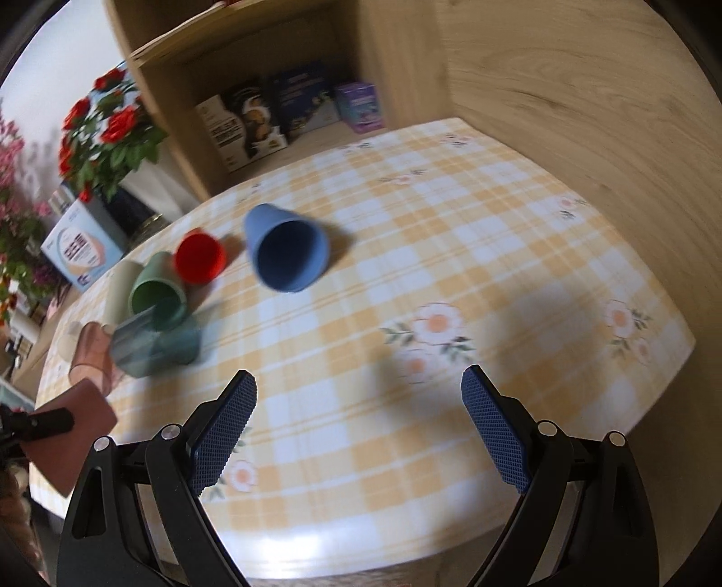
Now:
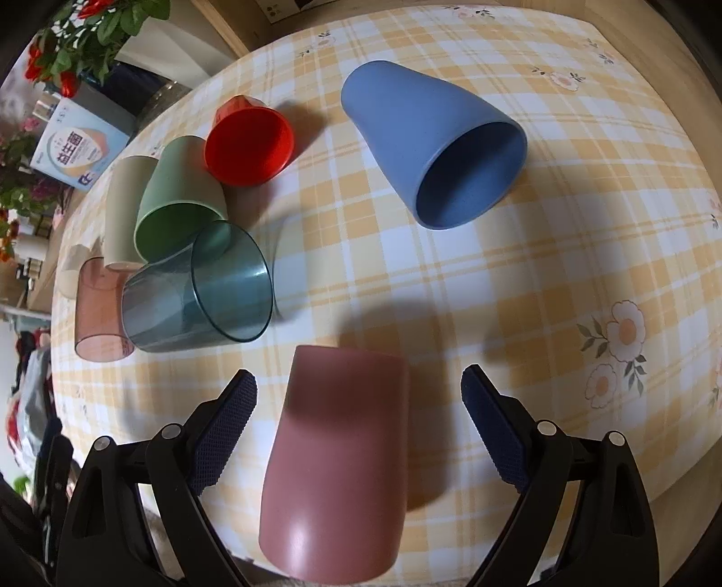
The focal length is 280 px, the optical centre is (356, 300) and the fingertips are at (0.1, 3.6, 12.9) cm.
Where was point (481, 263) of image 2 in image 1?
[310, 308]
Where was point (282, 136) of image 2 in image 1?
[217, 255]
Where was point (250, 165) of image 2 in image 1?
[200, 271]
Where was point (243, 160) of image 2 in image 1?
[196, 269]
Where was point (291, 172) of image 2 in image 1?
[221, 278]
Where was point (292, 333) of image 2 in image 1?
[207, 363]
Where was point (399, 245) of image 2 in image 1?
[267, 308]
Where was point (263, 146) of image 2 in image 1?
[208, 261]
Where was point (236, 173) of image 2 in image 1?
[191, 274]
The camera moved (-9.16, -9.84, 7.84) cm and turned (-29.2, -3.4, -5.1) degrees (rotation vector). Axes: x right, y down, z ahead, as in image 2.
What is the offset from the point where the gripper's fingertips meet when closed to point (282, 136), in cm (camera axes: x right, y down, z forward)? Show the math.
Same point in image 1: (217, 255)
Lens distortion: too large to triangulate
Depth ≈ 18.1 cm
Right of the camera ≈ -5.6 cm
Down from the camera ≈ -12.5 cm
Offset = (right, down, depth) − fingertips = (-5.6, -12.5, 18.1) − (0.1, 3.6, 12.9) = (-5.7, -16.1, 5.2) cm
Would the fingertips close on that exact spot? no
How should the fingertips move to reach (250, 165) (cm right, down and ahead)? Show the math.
Same point in image 1: (200, 271)
Lens distortion: too large to triangulate
Depth ≈ 19.0 cm
Right of the camera ≈ -8.3 cm
Down from the camera ≈ -10.6 cm
Offset = (right, down, depth) − fingertips = (-8.3, -10.6, 19.0) − (0.1, 3.6, 12.9) = (-8.4, -14.2, 6.1) cm
Would the fingertips close on that exact spot? no
